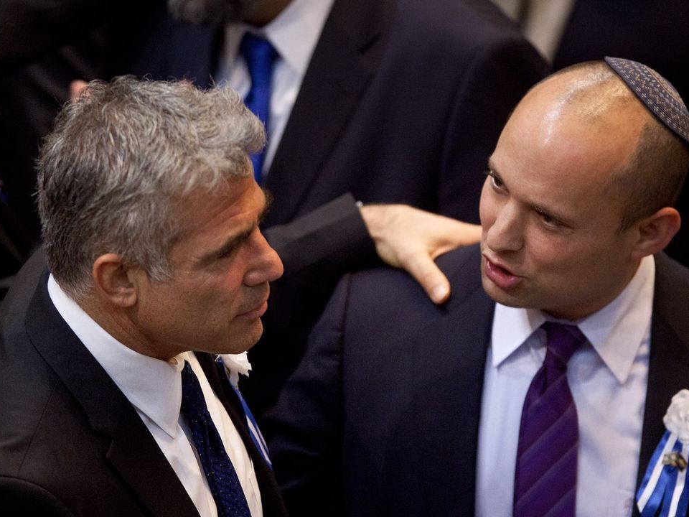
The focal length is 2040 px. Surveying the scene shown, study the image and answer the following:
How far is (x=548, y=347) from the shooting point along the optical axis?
4.57 meters

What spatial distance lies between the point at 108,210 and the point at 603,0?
3.44 meters

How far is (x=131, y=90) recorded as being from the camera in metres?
3.58

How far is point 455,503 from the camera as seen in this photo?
456cm

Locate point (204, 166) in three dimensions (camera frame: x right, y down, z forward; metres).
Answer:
(-0.24, -0.16, 3.44)

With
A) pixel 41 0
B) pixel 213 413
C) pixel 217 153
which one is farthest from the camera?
pixel 41 0

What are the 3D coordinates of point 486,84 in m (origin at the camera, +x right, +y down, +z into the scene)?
(0.41, -0.50, 5.83)

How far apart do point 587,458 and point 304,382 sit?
2.38ft

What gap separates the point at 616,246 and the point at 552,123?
354 millimetres

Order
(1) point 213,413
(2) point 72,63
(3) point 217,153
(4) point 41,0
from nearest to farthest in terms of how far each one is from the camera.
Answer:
(3) point 217,153, (1) point 213,413, (4) point 41,0, (2) point 72,63

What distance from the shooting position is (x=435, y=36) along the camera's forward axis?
19.6 ft

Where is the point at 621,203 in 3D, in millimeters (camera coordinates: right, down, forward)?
(559, -111, 4100)

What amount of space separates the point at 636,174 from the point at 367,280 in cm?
116

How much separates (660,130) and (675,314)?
73 cm

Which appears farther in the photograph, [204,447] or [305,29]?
[305,29]

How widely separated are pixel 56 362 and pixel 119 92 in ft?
1.58

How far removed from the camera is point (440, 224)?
5270mm

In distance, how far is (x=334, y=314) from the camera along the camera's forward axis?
4872 mm

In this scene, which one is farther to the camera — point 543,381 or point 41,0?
point 41,0

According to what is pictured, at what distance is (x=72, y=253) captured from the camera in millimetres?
3515

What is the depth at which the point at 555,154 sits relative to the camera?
157 inches

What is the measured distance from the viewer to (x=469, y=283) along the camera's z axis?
4859 mm
